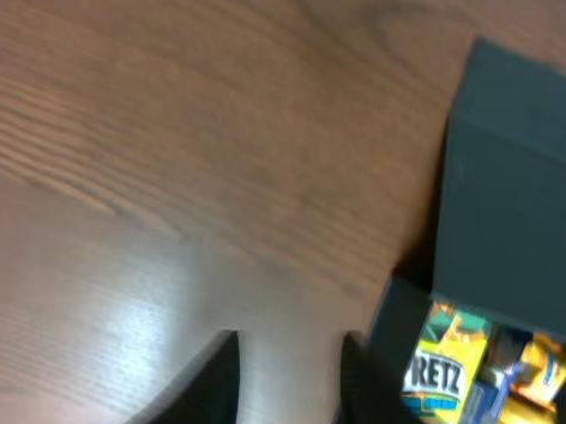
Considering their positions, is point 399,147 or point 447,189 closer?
point 447,189

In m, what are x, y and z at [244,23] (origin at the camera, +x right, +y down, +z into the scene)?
(-0.034, -0.167, 0.345)

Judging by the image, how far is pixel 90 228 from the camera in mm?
347

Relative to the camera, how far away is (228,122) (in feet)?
1.152

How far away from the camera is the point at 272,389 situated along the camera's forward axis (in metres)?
0.379

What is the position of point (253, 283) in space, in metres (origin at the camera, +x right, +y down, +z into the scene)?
(-0.028, 0.067, 0.367)

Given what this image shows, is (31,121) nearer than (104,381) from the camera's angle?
Yes

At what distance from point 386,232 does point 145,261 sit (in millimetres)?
228

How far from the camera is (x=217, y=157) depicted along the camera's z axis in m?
0.353

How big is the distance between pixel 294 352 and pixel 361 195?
0.165 m

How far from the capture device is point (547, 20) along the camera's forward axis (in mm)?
374

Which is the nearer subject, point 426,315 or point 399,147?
point 426,315

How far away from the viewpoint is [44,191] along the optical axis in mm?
340

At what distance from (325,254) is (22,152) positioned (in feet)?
0.928

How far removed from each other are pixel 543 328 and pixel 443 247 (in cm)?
10.6

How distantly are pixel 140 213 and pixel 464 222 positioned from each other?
0.283 meters

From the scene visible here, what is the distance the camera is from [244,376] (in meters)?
0.375

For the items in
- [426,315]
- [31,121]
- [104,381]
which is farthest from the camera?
[104,381]

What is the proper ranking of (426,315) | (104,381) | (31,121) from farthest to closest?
(104,381) > (31,121) > (426,315)

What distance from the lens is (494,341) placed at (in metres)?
0.363

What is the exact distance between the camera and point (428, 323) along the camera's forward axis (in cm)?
33.9

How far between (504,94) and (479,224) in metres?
0.141

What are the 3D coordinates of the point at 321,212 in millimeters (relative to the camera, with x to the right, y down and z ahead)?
(37, 1, 368)
